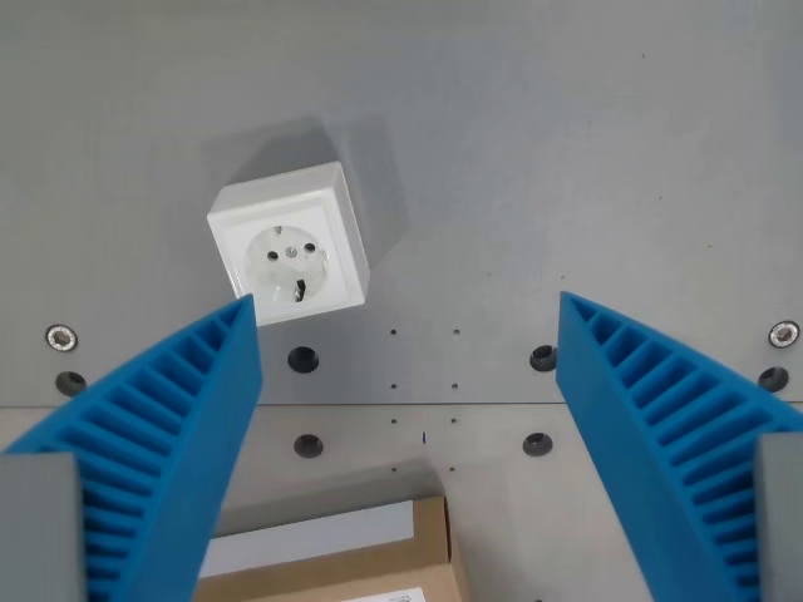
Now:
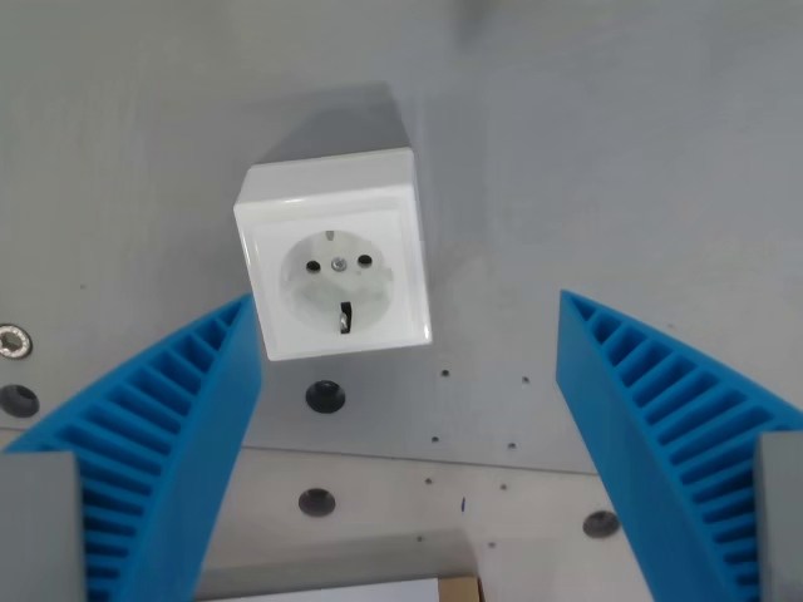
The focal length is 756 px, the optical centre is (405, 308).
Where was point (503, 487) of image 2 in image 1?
[453, 420]
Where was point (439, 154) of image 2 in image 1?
[361, 163]
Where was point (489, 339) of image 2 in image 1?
[423, 301]
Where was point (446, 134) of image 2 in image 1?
[364, 148]
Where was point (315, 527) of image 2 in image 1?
[309, 466]
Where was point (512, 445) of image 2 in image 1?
[455, 386]
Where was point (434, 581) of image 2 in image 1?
[410, 502]
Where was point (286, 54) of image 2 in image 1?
[238, 102]
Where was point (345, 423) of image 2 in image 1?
[322, 380]
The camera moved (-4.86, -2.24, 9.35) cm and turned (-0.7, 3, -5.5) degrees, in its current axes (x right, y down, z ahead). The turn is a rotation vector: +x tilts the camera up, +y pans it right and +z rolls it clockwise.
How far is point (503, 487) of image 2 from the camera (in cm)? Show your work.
In image 1: (453, 420)
Lens distortion: small
Without the rotation = (453, 420) rotated by (0.7, -3, 5.5) degrees = (403, 413)
Disparity in x = 403 − 503 = -100 px
Pixels from centre = 403 − 405 = -2 px
Depth = (focal length × move right − pixels from centre × move ahead) ÷ disparity = (756 × (-4.86) − (-2) × 9.35) ÷ (-100) = (-3674.16 − (-18.7)) ÷ (-100) = -3655.46 ÷ (-100) = 36.6 cm
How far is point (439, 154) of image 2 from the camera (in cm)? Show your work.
In image 1: (361, 163)
Lens distortion: small
Without the rotation = (361, 163) rotated by (0.7, -3, 5.5) degrees = (336, 147)
Disparity in x = 336 − 439 = -103 px
Pixels from centre = 336 − 405 = -69 px
Depth = (focal length × move right − pixels from centre × move ahead) ÷ disparity = (756 × (-4.86) − (-69) × 9.35) ÷ (-103) = (-3674.16 − (-645.15)) ÷ (-103) = -3029.01 ÷ (-103) = 29.4 cm
